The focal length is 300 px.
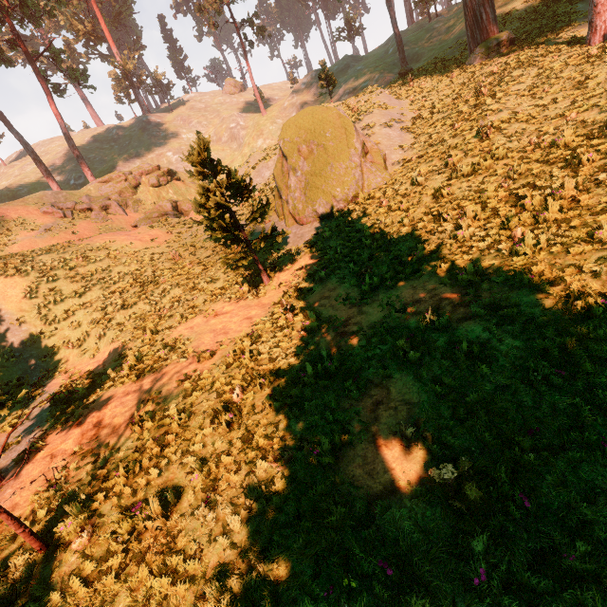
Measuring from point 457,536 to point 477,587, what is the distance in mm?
484

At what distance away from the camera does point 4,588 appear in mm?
4957

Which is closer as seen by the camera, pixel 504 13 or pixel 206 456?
pixel 206 456

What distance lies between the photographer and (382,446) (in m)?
5.05

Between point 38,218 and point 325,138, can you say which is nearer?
point 325,138

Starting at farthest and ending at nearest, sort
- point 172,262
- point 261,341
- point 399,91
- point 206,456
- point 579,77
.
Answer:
point 399,91, point 172,262, point 579,77, point 261,341, point 206,456

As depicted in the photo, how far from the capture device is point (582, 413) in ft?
13.6

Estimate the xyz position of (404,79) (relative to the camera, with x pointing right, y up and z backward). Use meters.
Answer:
(8.99, 19.97, -27.02)

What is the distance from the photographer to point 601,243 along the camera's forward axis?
6062 millimetres

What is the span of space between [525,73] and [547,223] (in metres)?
13.7

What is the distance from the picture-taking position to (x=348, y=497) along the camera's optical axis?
459 centimetres

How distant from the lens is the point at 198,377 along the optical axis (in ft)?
28.7

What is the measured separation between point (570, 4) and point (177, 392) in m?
33.0

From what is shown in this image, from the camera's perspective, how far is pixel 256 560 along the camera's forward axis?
167 inches

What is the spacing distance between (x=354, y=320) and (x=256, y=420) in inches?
146

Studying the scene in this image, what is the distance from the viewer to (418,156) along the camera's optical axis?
14234 millimetres

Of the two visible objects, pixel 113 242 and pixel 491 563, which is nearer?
pixel 491 563

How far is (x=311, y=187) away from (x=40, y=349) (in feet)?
52.2

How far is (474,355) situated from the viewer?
5.48m

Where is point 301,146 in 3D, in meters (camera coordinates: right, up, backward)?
(-0.12, 7.94, -15.35)

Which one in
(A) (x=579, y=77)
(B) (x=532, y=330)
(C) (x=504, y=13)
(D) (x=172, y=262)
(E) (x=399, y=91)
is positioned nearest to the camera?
(B) (x=532, y=330)

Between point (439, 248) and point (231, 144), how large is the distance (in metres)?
47.2

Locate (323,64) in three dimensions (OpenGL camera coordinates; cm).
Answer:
(183, 2138, -2720)
